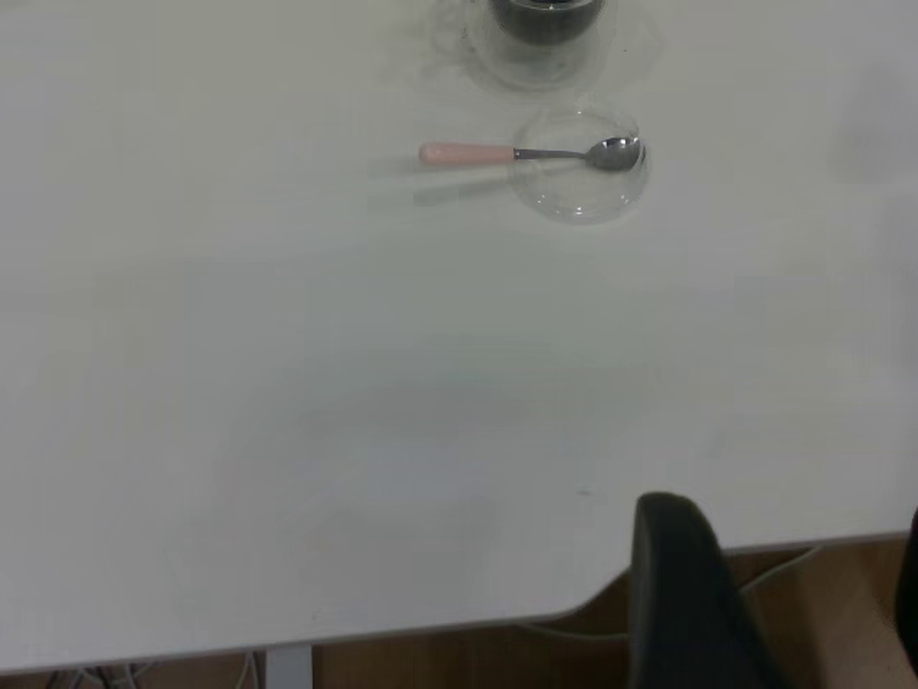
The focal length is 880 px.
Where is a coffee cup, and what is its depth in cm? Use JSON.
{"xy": [545, 27], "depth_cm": 54.1}
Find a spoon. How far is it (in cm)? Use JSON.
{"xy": [501, 151], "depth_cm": 56.5}
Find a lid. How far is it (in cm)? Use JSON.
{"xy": [581, 195], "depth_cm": 55.3}
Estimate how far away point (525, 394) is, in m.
0.496
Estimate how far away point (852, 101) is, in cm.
58.8
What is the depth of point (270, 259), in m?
0.532
